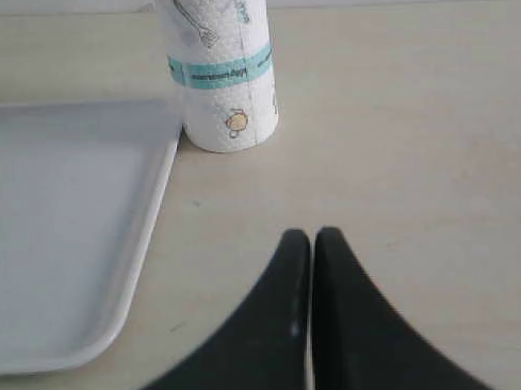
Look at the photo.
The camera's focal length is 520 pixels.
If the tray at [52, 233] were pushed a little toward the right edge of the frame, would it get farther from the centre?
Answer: no
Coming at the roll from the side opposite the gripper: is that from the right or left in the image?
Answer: left
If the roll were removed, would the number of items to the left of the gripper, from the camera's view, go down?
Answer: yes
